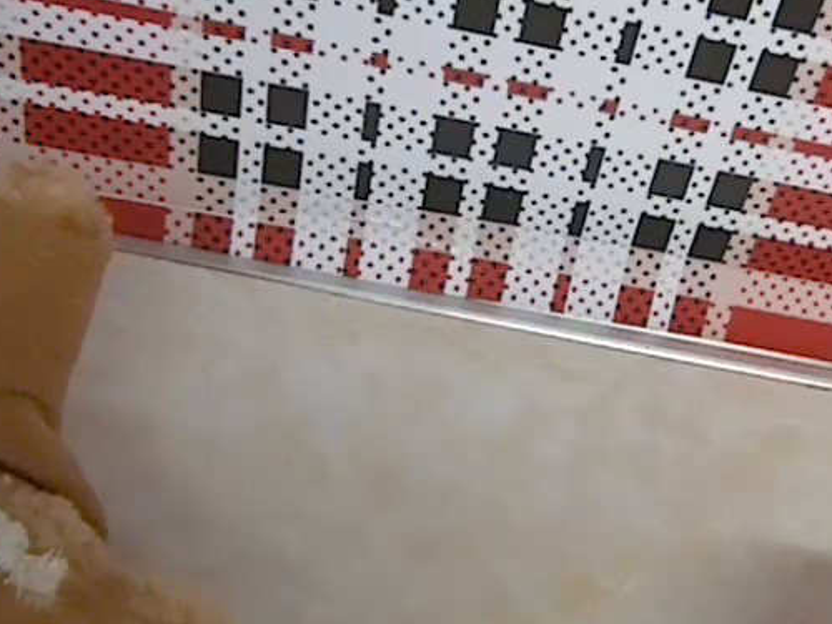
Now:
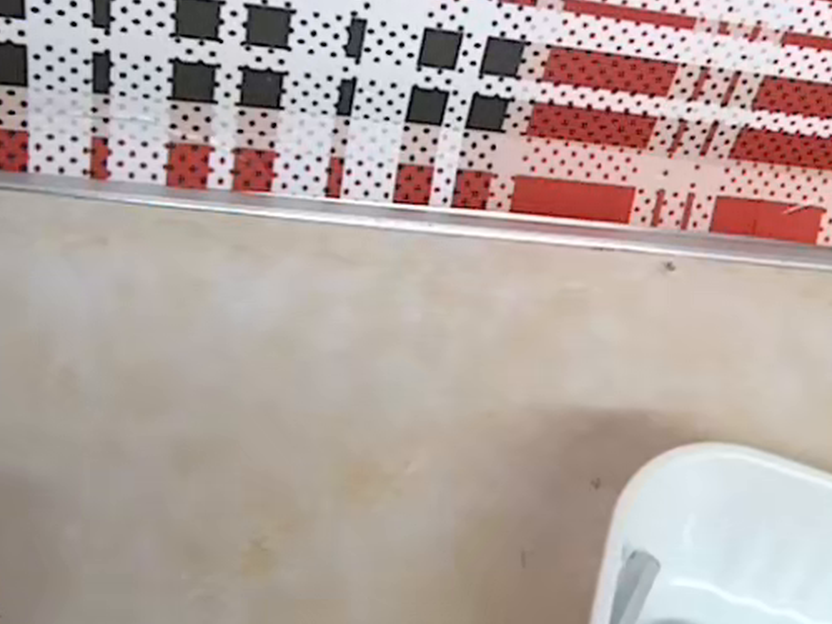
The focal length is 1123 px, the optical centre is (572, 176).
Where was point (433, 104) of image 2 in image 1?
[659, 230]
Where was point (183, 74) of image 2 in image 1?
[434, 187]
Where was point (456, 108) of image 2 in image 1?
[681, 237]
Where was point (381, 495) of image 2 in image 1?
[597, 612]
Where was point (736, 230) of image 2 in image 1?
out of view
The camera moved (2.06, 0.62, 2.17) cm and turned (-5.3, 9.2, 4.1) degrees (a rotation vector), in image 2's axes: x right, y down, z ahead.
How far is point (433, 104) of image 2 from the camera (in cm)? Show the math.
Match in image 1: (659, 230)
Lens distortion: small
Without the rotation = (659, 230) rotated by (5.3, -9.2, -4.1) degrees = (478, 126)
Parallax in x = 478 - 433 = 45 px
Pixels from centre = 478 - 572 = -94 px
Depth = (focal length * move right - pixels from centre * move ahead) / parallax = (1123 * 2.06 - (-94) * 2.17) / 45 = (2313.38 - (-203.98)) / 45 = 2517.36 / 45 = 55.9 cm
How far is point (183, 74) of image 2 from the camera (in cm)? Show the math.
Match in image 1: (434, 187)
Lens distortion: small
Without the rotation = (434, 187) rotated by (5.3, -9.2, -4.1) degrees = (242, 98)
Parallax in x = 242 - 183 = 59 px
Pixels from centre = 242 - 572 = -330 px
Depth = (focal length * move right - pixels from centre * move ahead) / parallax = (1123 * 2.06 - (-330) * 2.17) / 59 = (2313.38 - (-716.1)) / 59 = 3029.48 / 59 = 51.3 cm
